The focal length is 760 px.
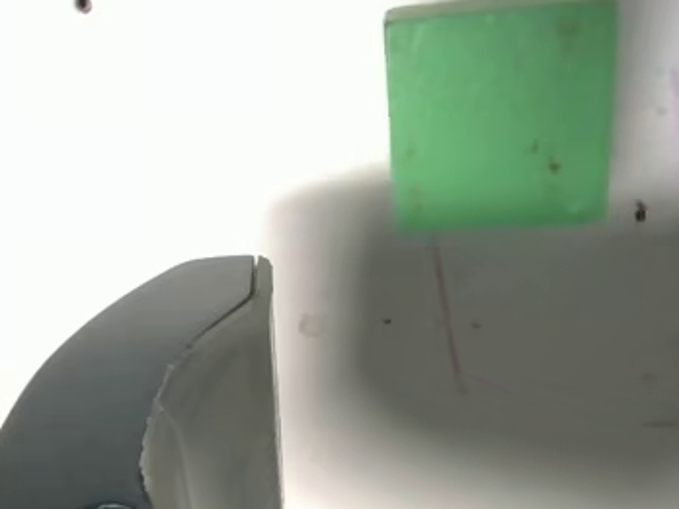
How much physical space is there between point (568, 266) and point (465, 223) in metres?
0.055

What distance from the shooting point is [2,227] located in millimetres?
204

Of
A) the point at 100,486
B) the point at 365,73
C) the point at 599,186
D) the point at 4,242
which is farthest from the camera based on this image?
the point at 4,242

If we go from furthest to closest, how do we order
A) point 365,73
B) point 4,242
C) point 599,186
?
1. point 4,242
2. point 365,73
3. point 599,186

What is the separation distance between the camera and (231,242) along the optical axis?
20.1cm

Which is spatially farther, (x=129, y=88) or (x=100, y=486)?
(x=129, y=88)

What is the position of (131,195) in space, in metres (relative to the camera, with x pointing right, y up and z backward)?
(-0.055, 0.015, -0.199)

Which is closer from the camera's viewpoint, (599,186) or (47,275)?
(599,186)

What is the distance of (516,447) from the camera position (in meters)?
0.217

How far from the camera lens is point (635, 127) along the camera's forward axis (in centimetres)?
18.6

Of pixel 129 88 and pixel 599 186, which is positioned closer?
pixel 599 186

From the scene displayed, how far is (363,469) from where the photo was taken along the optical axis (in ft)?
0.732

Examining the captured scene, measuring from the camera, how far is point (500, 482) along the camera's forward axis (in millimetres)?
221

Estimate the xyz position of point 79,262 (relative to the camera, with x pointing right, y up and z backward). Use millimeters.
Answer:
(-72, -2, -206)

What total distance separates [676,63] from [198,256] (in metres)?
0.122

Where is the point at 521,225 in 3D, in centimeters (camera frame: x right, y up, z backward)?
(3.5, 0.5, -15.4)

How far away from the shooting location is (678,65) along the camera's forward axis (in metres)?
0.181

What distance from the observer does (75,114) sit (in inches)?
7.58

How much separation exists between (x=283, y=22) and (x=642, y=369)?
0.418ft

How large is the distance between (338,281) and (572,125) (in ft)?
0.252

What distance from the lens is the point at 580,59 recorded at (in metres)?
0.144
